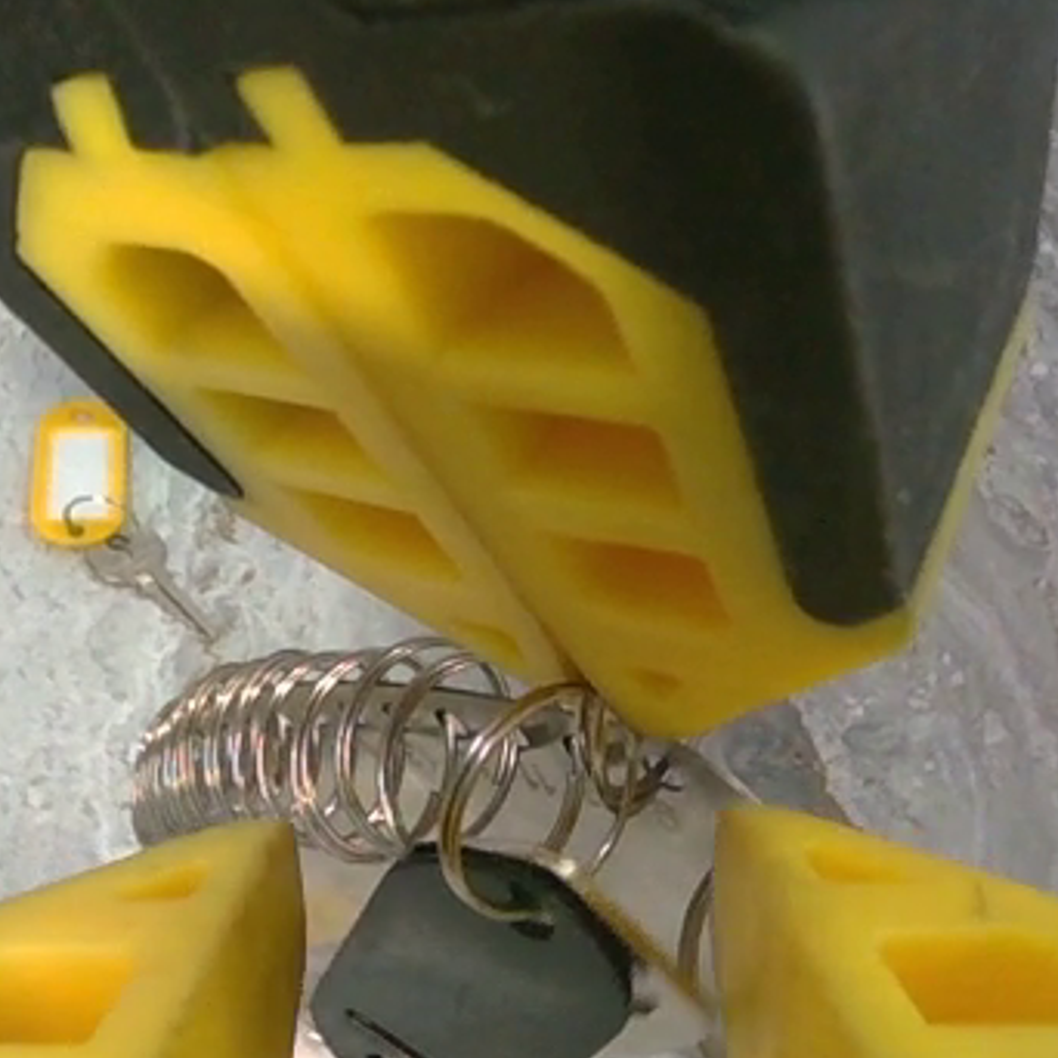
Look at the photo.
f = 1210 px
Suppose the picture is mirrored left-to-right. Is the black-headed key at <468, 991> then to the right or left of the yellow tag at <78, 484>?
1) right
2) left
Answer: 2
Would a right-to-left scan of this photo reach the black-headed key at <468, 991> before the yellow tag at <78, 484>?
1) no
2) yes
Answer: 2
